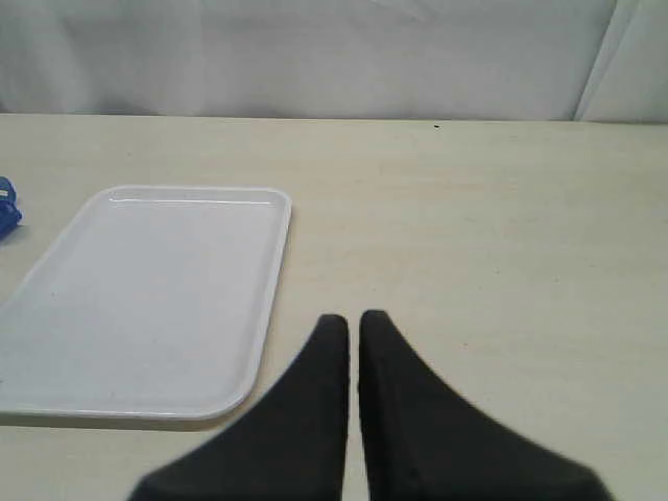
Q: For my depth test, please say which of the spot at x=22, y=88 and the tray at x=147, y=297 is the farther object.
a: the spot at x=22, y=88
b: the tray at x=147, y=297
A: a
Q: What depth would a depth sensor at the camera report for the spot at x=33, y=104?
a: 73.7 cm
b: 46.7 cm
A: a
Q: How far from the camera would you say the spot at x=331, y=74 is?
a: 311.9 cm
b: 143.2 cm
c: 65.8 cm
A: c
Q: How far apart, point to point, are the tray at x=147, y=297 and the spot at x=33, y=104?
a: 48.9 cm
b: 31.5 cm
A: a
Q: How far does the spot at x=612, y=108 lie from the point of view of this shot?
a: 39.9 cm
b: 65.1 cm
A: b
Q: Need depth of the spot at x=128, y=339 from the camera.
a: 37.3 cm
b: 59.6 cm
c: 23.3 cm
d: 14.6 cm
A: a
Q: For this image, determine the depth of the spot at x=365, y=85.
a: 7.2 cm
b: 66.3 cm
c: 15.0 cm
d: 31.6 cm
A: b
